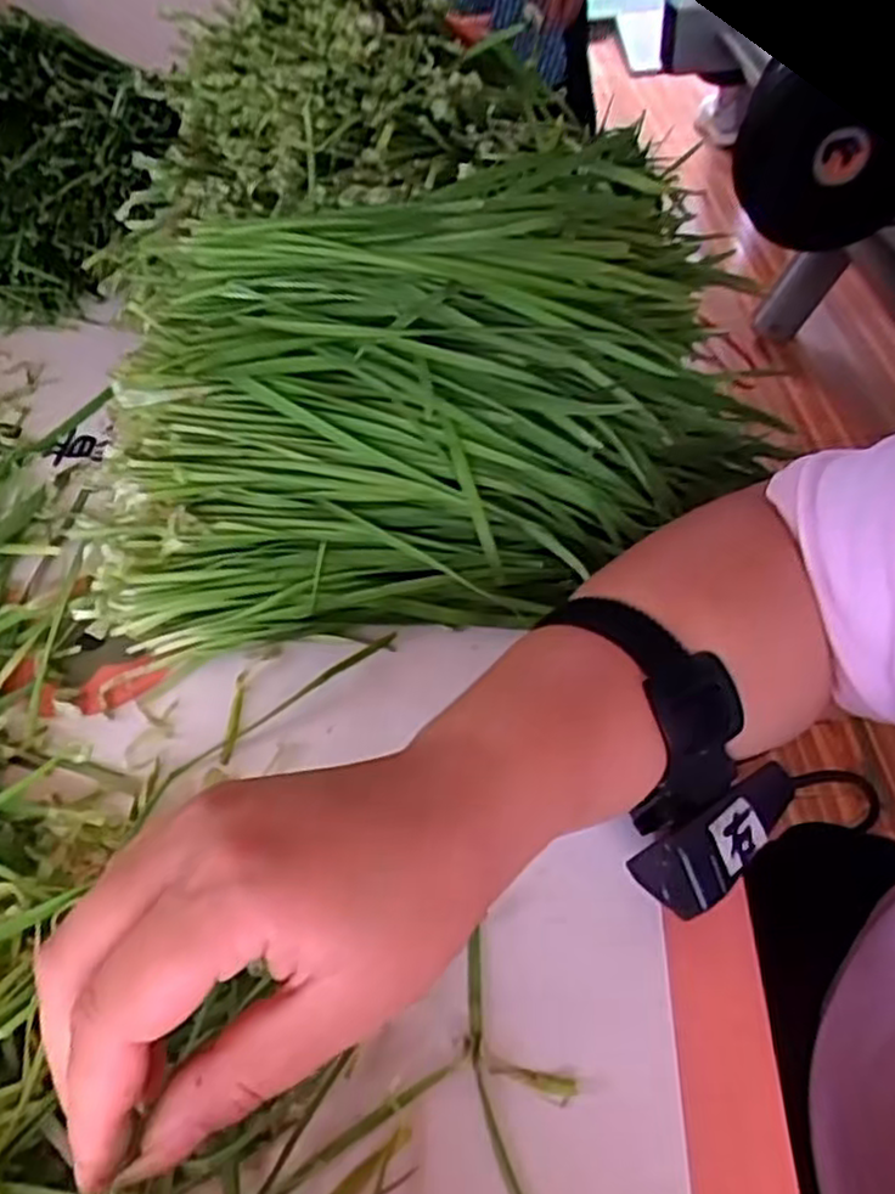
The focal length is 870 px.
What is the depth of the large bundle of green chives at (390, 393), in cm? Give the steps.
Endpoints: (80, 603), (781, 450)
Actual size ≈ 37.1 cm
Apparent size = sqrt((781 - 80)^2 + (603 - 450)^2) = 718 px
Depth = focal length * actual size / apparent size = 870 * 37.1 / 718 = 45.0 cm
